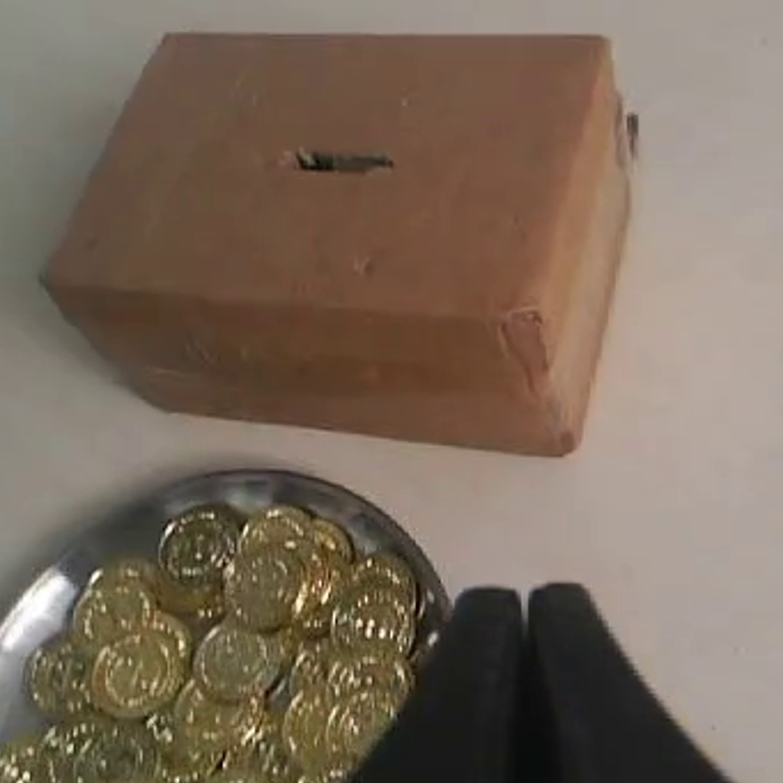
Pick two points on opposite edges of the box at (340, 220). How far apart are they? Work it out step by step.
Real span ≈ 16.0 cm
Endpoints: (315, 427), (363, 35)
Span in pixels = √((363 − 315)² + (427 − 35)²) = 395 px
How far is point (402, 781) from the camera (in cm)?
8.1
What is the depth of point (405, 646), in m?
0.419
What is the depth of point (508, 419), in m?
0.424
